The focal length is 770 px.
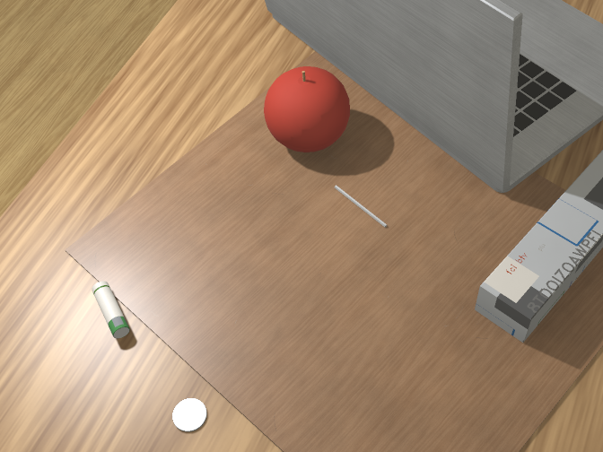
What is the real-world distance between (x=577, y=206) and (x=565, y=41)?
223mm

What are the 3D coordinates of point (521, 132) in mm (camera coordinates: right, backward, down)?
(197, -691, -84)

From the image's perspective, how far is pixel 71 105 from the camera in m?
1.70

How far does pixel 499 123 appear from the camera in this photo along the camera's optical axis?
585 millimetres

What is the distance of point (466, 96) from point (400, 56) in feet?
0.25

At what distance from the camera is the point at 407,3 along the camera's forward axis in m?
0.57

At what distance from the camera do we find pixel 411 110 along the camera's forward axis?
69.7 cm

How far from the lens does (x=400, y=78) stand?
67.1cm

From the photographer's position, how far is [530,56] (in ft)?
2.45

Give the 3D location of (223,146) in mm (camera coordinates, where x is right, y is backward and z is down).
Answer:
(-73, -723, -75)

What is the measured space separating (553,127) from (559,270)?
17.0 centimetres

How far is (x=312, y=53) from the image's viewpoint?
2.588ft

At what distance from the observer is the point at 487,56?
0.54 metres

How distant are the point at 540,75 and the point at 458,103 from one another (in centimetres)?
15.6

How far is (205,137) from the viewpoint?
2.410 feet

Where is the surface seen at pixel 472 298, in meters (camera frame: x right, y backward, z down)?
(0.135, -0.611, 0.057)

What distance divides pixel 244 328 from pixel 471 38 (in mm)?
278
